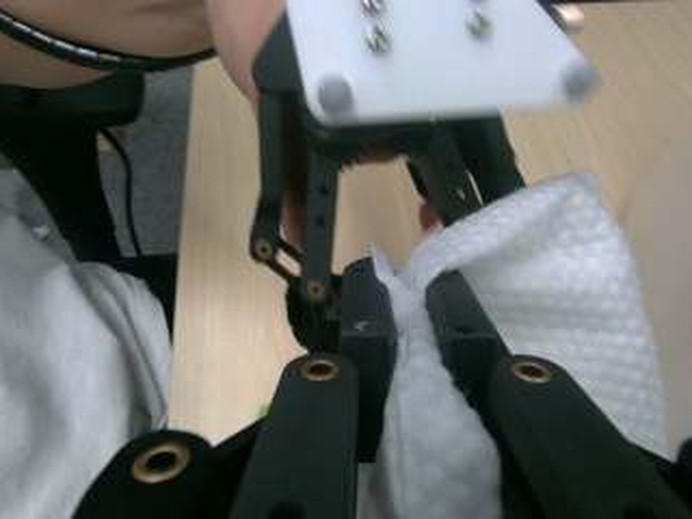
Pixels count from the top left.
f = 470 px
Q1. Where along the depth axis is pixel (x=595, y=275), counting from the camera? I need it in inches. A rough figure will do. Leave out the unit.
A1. 4

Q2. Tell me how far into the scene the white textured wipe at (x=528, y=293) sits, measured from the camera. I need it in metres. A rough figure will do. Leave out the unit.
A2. 0.11

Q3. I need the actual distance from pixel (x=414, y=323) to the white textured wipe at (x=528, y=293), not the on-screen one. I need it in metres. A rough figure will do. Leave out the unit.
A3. 0.04

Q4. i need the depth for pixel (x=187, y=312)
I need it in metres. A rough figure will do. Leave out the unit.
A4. 0.35

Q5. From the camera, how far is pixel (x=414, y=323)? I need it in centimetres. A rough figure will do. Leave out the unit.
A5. 9

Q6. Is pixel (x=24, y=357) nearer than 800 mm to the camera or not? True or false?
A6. True

